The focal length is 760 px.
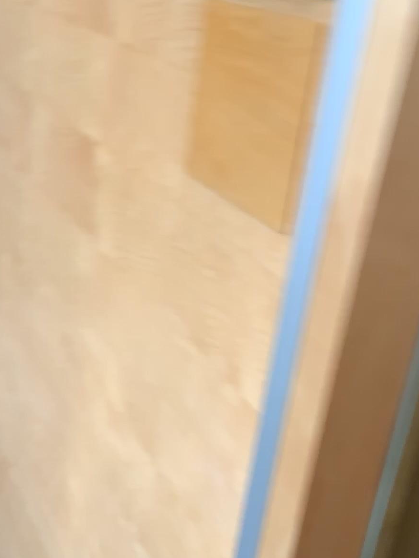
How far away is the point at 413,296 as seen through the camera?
0.63 metres

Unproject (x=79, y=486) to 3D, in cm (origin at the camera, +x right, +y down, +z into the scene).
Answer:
(-22, 35, 128)

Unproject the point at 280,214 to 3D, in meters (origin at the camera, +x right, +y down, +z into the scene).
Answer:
(0.07, -0.06, 0.71)

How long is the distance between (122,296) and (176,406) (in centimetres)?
21

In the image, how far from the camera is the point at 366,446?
708 millimetres

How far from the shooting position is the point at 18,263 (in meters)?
1.50

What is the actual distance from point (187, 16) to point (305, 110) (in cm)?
29

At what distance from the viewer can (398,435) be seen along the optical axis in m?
0.73

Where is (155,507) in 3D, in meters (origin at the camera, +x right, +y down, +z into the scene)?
(-0.07, 0.31, 1.01)

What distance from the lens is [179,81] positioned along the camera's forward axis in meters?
0.91

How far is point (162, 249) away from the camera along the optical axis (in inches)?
37.4

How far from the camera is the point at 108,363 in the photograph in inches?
44.3

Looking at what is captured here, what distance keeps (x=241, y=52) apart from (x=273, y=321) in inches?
10.5

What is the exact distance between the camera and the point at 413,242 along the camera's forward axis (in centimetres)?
61

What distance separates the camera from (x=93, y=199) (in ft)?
3.77

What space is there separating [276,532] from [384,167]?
14.9 inches

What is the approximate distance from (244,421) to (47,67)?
77cm
